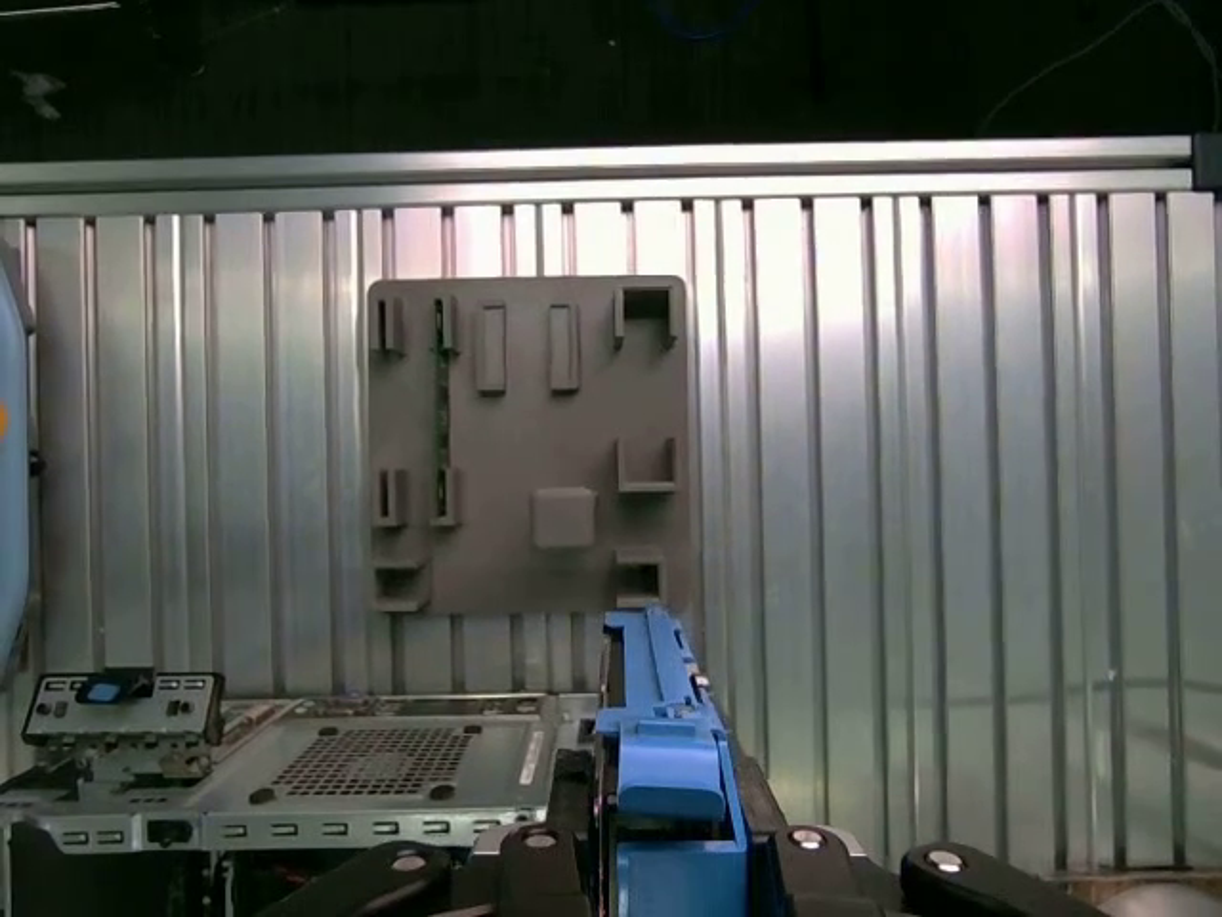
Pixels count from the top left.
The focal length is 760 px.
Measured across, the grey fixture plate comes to 8.3 inches.
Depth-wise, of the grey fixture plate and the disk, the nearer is the disk.
